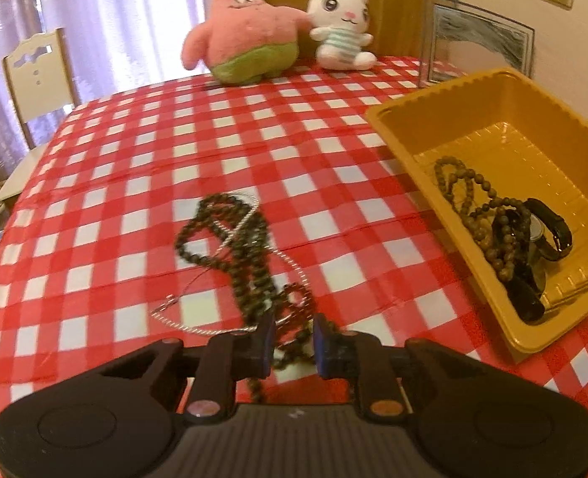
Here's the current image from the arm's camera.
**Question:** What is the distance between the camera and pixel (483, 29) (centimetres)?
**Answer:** 34.9 centimetres.

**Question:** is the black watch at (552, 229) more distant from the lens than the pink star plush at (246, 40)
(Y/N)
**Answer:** N.

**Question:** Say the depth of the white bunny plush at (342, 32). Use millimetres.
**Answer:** 436 millimetres.

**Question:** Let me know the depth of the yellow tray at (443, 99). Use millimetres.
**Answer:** 283 millimetres.

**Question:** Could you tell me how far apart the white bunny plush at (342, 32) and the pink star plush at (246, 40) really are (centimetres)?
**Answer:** 16.8 centimetres.

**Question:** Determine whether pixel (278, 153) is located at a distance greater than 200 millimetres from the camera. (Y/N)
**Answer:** Y.

